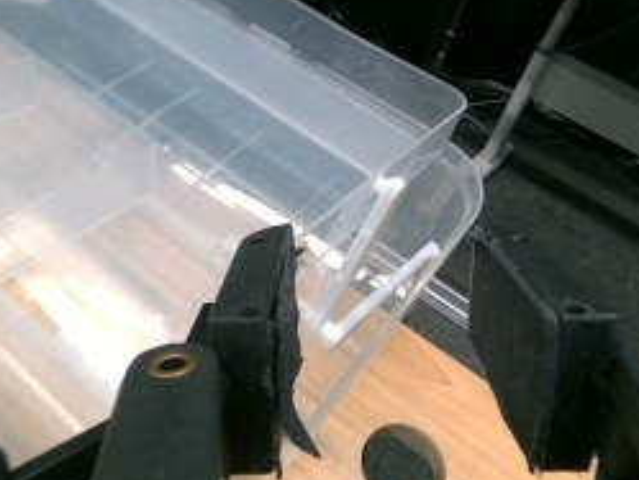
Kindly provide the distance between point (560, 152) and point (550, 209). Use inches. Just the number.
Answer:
12
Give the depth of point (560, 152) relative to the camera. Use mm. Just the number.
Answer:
1761
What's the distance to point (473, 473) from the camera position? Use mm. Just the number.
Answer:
322
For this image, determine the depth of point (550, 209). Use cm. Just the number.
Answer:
156
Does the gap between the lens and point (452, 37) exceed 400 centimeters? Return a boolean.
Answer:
false
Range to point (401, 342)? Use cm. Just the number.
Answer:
37
